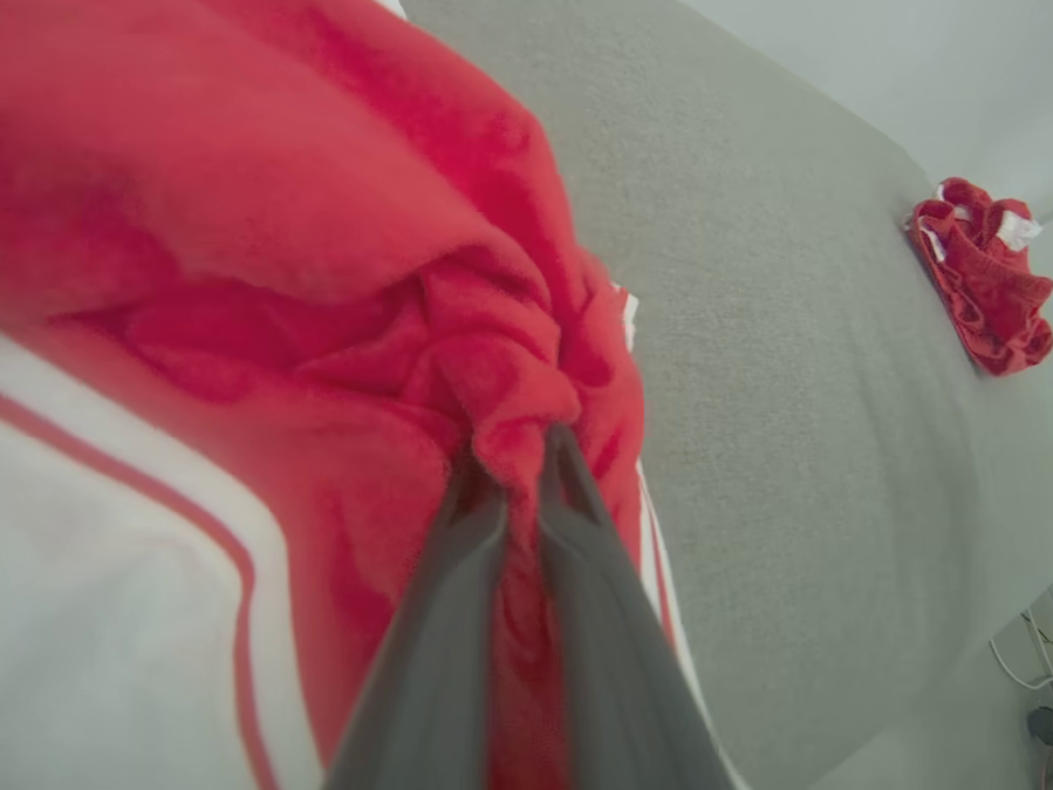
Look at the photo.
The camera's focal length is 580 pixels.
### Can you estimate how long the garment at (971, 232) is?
Looks like 157 mm.

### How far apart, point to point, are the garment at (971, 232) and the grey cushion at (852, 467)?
I'd say 286 mm.

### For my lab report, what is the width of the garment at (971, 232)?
Just about 73 mm.

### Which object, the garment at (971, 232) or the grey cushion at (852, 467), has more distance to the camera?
I'd go with the garment.

